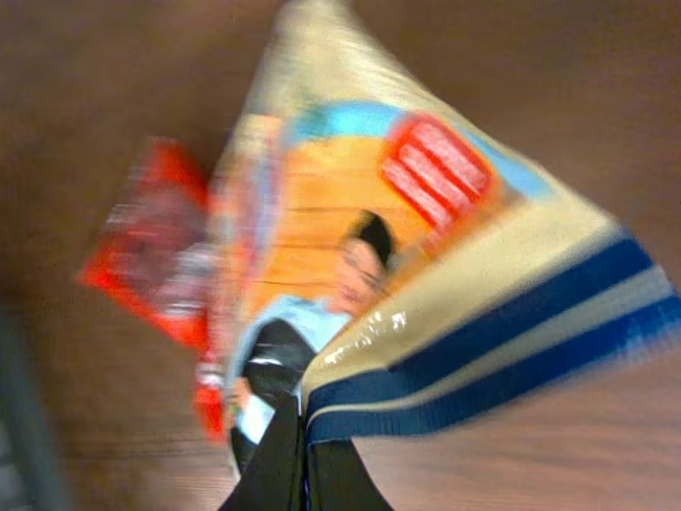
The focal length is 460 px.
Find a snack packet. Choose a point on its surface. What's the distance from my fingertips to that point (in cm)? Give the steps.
Where the fingertips would meet: at (306, 420), depth ≈ 9.5 cm
Snack packet: at (149, 264), depth ≈ 27.5 cm
Ahead = object depth − fingertip depth = 27.5 − 9.5 = 18.0 cm
Right of the fingertips ≈ -9.5 cm
Down from the fingertips ≈ -2.9 cm
Total distance = √(ahead² + right² + down²) = √(18.0² + (-9.5)² + (-2.9)²) = 20.6 cm
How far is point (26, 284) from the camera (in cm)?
38.3
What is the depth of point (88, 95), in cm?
31.7
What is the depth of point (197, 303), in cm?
27.6
